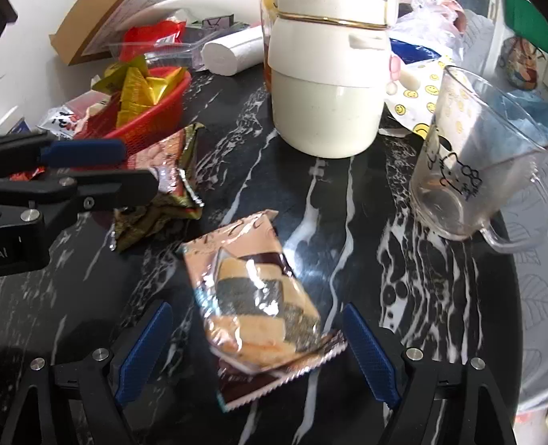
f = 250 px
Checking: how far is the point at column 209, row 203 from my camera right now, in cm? Roughly 18.5 centimetres.
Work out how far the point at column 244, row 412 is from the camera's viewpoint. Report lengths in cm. About 10.3 centimetres.
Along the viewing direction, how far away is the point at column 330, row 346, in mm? It's 105 millimetres away.
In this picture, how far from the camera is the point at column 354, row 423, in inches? Approximately 3.8 inches.
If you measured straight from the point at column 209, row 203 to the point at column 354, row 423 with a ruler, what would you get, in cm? My estimate is 18.0 centimetres.
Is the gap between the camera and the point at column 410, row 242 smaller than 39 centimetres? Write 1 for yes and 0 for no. 1
